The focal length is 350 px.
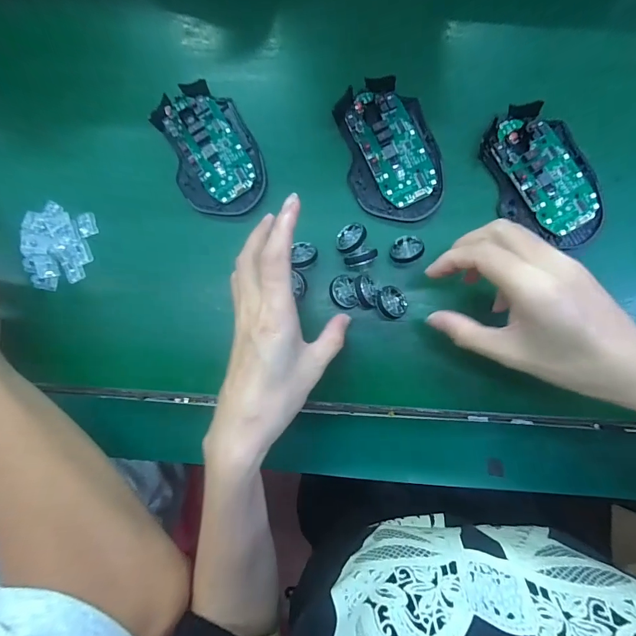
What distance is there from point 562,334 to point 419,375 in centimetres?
11.9

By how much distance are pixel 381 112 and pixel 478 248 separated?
0.482 ft

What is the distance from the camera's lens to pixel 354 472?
285mm

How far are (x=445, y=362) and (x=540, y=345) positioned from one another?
9.4 centimetres

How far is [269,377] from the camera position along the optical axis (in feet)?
0.68

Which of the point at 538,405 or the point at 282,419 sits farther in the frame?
the point at 538,405

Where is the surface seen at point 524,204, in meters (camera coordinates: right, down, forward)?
(0.161, -0.089, 0.273)

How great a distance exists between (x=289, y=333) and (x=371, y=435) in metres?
0.14

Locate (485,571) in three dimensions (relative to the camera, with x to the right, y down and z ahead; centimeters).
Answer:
(9.2, 13.8, 19.1)

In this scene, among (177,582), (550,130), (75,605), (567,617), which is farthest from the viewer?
(550,130)

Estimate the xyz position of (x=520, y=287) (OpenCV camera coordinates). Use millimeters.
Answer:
(114, -17, 198)

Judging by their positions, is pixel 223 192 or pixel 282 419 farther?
pixel 223 192

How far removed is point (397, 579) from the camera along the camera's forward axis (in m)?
0.18

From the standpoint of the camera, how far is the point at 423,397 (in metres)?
0.29

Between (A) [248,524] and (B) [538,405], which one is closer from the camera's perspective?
(A) [248,524]

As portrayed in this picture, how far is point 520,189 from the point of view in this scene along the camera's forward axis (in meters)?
0.27

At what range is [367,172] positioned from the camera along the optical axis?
28.8cm

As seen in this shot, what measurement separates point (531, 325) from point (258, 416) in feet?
0.55

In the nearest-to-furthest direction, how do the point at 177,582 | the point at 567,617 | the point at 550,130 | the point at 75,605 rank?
the point at 567,617 → the point at 75,605 → the point at 177,582 → the point at 550,130

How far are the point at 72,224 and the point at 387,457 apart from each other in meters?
0.34

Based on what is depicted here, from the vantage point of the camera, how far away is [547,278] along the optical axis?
7.59 inches

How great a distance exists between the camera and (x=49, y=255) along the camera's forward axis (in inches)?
12.11

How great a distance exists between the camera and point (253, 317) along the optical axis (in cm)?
22.3
